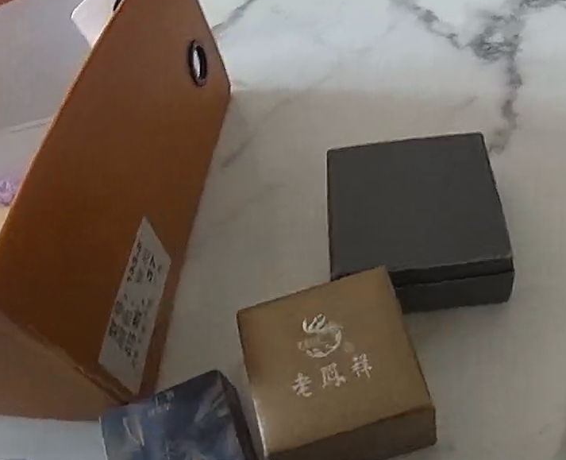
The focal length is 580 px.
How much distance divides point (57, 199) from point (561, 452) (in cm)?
20.6

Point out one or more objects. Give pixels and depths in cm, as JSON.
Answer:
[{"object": "orange box", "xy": [18, 292], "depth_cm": 17.3}]

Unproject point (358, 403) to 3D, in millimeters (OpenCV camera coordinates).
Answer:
(24, 56, 184)

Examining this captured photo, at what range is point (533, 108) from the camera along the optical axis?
0.989 ft

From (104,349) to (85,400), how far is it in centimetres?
3.0

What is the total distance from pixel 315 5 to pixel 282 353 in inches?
11.52

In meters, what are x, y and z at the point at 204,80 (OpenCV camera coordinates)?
(-0.045, -0.083, 0.320)

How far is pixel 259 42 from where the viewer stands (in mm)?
396

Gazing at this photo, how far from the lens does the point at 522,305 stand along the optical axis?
234 mm

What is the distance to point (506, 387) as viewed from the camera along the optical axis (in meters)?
0.214

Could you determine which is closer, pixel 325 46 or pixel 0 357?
pixel 0 357

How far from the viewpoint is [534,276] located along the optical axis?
241 mm

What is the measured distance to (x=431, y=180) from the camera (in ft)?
0.802

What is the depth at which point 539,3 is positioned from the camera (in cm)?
36.3

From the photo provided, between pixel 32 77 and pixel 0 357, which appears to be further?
pixel 32 77

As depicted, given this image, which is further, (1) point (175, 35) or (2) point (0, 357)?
(1) point (175, 35)

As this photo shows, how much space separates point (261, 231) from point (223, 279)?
31 millimetres

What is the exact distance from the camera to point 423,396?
0.592ft
